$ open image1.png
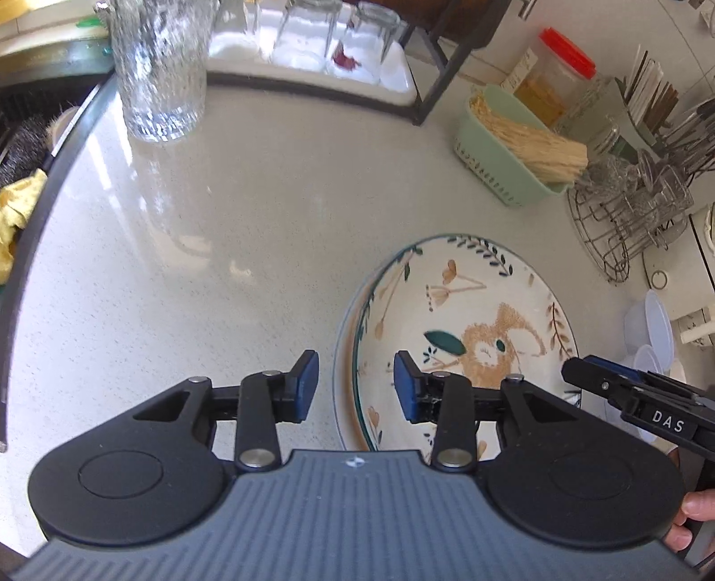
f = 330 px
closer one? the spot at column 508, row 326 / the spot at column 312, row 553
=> the spot at column 312, row 553
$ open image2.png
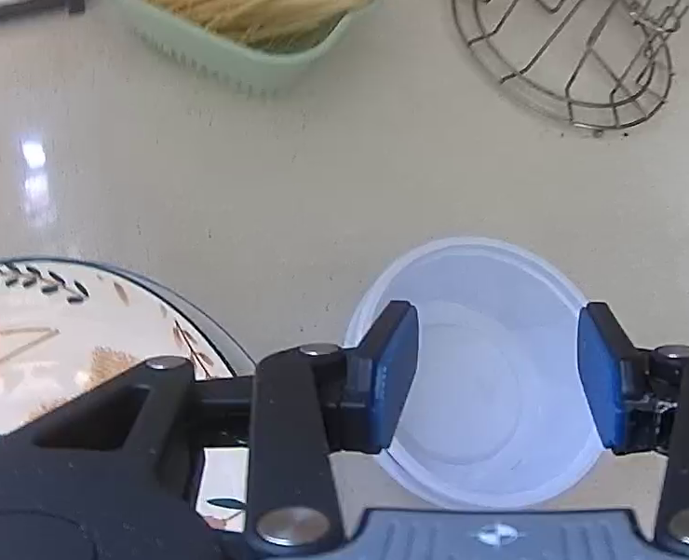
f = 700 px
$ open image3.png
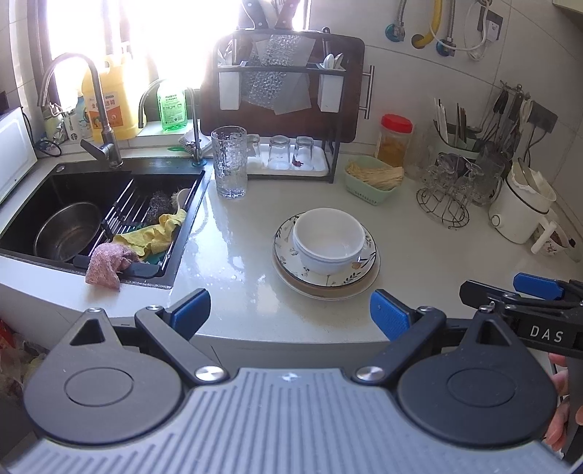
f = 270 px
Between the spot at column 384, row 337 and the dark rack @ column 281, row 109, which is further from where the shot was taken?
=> the dark rack @ column 281, row 109
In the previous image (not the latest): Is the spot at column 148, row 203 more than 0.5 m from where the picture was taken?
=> no
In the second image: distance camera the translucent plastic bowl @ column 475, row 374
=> 0.313 m
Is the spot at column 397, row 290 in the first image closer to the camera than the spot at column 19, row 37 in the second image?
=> yes
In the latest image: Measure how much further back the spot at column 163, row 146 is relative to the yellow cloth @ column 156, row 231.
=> 0.216 m
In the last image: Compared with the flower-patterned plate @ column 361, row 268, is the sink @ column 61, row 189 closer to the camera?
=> no
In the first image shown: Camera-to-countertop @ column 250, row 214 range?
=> 0.228 m
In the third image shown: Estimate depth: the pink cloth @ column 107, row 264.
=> 0.419 m
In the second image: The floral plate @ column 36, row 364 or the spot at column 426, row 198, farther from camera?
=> the spot at column 426, row 198
